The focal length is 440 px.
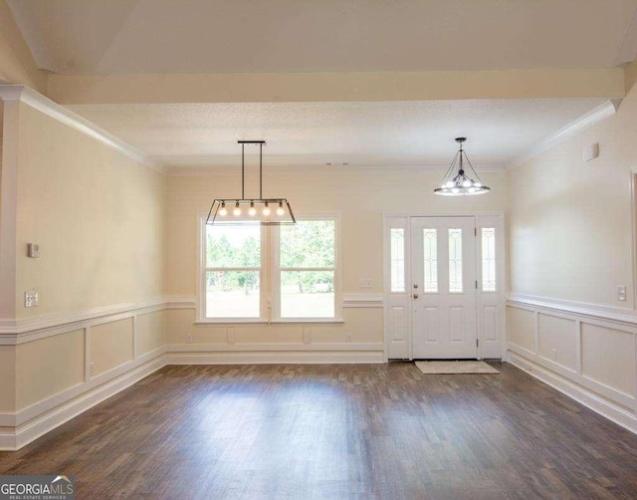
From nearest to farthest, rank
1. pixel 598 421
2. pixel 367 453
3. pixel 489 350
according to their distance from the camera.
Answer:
1. pixel 367 453
2. pixel 598 421
3. pixel 489 350

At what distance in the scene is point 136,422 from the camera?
13.1 ft

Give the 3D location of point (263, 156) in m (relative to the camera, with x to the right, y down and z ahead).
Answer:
(-0.73, -1.23, 5.83)

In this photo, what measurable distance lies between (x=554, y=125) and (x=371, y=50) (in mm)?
2224

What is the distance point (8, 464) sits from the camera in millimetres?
3109

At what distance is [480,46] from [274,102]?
174 cm

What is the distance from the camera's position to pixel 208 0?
332cm

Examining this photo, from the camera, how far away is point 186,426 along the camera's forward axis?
12.7 feet

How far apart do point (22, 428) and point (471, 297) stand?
17.8 feet

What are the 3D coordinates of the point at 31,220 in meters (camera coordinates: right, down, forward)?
(-2.32, -0.24, 3.57)

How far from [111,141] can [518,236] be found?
5.25m

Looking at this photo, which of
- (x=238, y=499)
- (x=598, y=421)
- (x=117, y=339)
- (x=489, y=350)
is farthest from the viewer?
(x=489, y=350)

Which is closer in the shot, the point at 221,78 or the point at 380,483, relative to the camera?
the point at 380,483

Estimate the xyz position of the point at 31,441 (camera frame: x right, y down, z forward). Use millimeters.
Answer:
(-2287, 1526, 3527)

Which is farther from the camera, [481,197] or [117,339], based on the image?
[481,197]

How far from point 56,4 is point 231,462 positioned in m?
3.64

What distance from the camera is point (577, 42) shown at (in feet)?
11.6

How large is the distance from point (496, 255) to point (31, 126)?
578 centimetres

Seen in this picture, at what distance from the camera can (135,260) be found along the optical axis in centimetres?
550

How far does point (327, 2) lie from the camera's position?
331 cm

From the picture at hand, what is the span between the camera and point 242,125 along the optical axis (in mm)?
4500

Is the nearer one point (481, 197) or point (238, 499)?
point (238, 499)

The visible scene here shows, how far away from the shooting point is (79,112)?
13.0 ft
